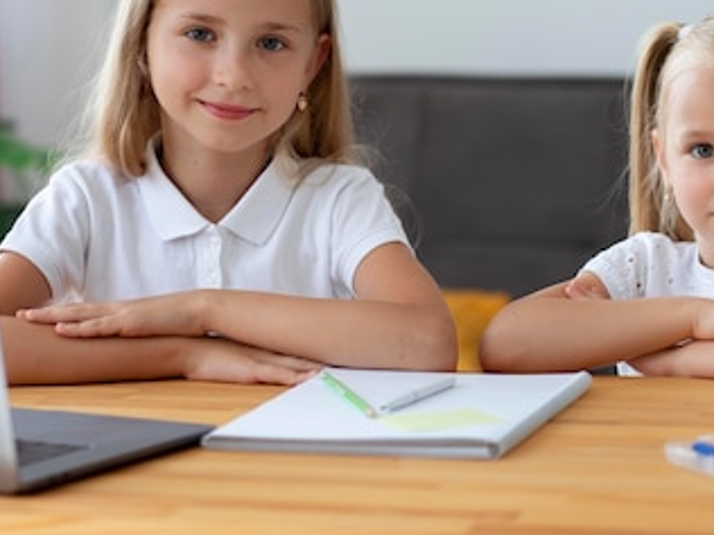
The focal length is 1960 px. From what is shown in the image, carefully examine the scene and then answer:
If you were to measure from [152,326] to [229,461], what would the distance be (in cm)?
41

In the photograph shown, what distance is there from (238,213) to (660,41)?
452mm

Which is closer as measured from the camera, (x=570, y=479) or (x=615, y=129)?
(x=570, y=479)

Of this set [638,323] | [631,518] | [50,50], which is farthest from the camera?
[50,50]

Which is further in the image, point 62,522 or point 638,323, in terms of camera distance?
point 638,323

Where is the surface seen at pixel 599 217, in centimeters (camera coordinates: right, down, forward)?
(44, -9, 353)

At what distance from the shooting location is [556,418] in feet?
4.75

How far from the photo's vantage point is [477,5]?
13.4 ft

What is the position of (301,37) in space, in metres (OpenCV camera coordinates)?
(-0.05, -0.23, 1.92)

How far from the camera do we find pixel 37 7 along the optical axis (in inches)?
173

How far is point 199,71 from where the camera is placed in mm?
1876

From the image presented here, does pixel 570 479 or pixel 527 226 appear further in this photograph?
pixel 527 226

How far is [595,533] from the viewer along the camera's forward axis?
3.62 ft

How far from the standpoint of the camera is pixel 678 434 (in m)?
1.38

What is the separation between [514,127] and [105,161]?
5.67ft

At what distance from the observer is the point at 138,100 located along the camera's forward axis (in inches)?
78.2

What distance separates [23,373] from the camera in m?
1.67

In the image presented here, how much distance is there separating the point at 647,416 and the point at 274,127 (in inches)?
24.2

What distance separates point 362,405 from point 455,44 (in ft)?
8.96

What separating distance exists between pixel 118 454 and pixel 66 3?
3204 millimetres

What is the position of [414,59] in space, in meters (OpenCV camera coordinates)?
(0.12, -0.44, 4.15)

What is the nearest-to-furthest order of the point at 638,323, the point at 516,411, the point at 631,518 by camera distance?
the point at 631,518 → the point at 516,411 → the point at 638,323

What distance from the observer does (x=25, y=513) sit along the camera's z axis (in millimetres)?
1191
